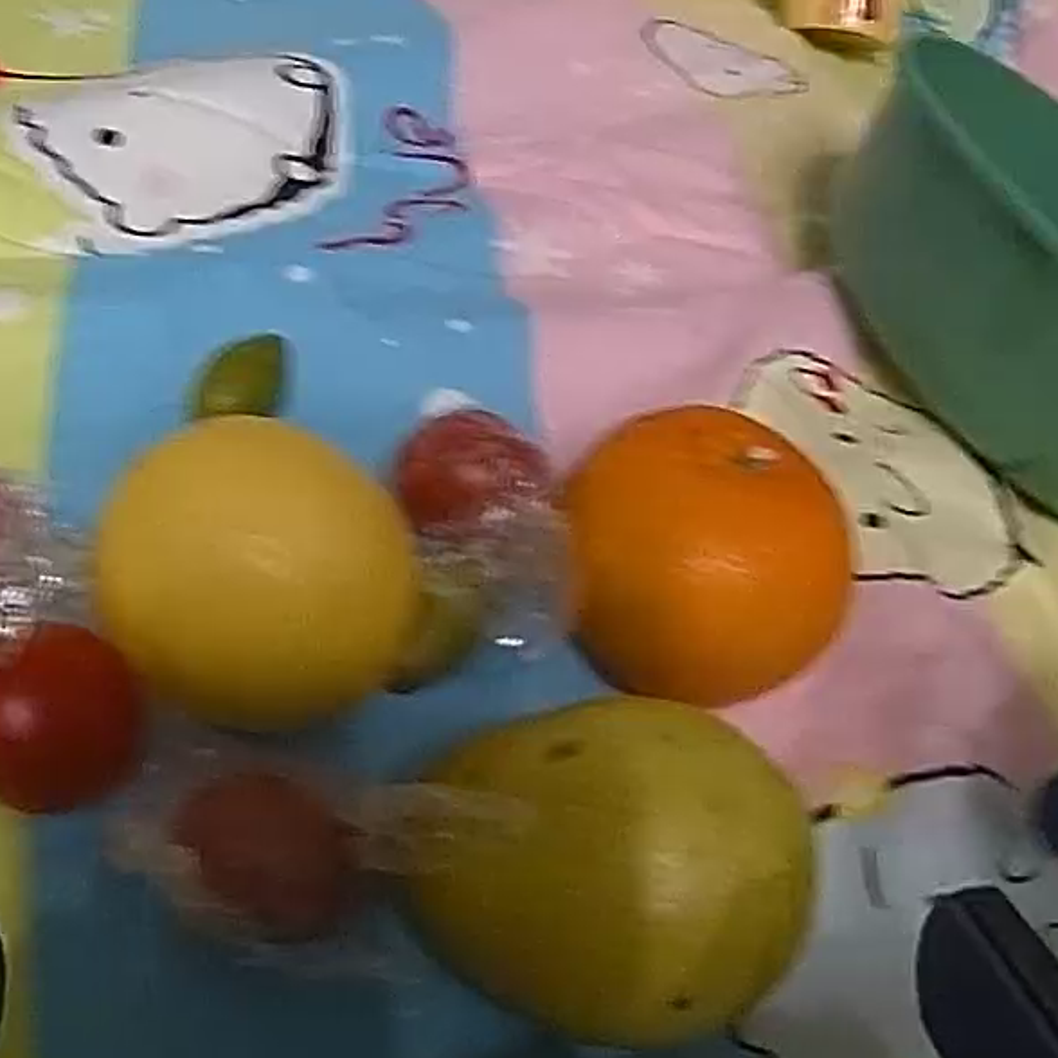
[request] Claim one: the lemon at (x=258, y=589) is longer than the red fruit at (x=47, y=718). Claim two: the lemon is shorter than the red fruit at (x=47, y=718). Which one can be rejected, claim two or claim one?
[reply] claim two
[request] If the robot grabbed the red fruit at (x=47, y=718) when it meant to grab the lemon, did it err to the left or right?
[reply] left
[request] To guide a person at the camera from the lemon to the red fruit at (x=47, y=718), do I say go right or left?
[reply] left
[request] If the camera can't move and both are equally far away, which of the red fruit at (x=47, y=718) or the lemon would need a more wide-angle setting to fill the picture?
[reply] the lemon
